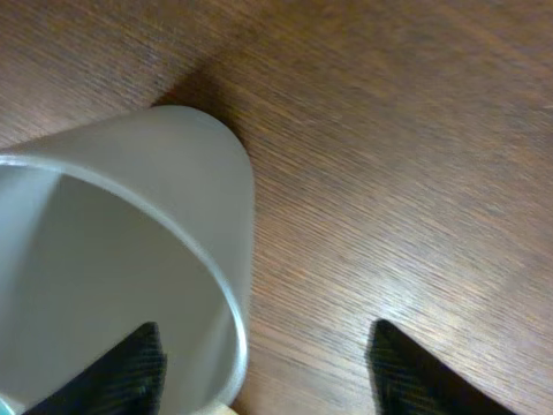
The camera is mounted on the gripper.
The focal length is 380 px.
Q1. From this vantage point, how far off is the spot at pixel (260, 258)?
A1. 174 mm

Q2. what's the gap in depth from the spot at pixel (542, 269) to the spot at pixel (348, 366)
A2. 37 mm

Q3. Tell me the distance between the camera and the spot at pixel (360, 47).
A3. 131 mm

Q4. Can you tell how far the spot at pixel (442, 92) is from the camera?
A4. 135 mm

Q5. Roughly how far is the spot at pixel (260, 258) from the spot at pixel (320, 268) in the actual scene?
A5. 28 mm

